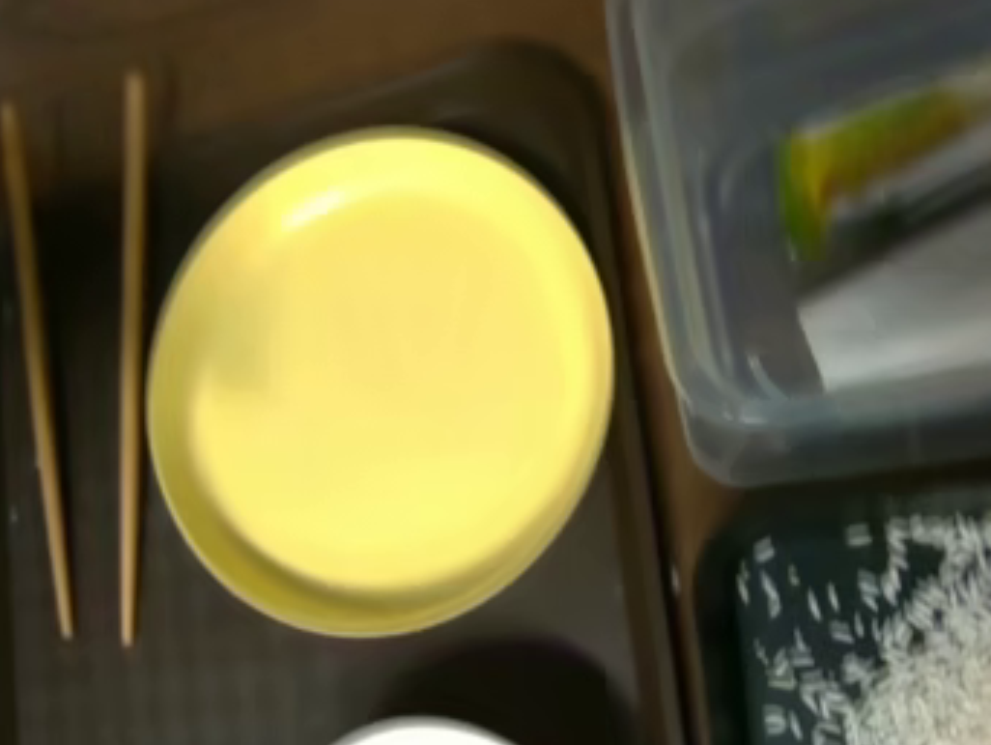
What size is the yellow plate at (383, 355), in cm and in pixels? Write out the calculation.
Real size ~ 18.8 cm
Edges: (379, 131), (379, 633)
Apparent size = 633 - 131 = 502 px
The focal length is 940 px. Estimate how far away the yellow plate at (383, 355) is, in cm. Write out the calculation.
Distance from the camera = focal length * real size / apparent size = 940 * 18.8 / 502 = 35.2 cm
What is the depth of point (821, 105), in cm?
29.8
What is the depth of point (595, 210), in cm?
33.5
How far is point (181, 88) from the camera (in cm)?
41.6
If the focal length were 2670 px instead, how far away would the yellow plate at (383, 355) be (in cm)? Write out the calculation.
Distance from the camera = focal length * real size / apparent size = 2670 * 18.8 / 502 = 100.0 cm
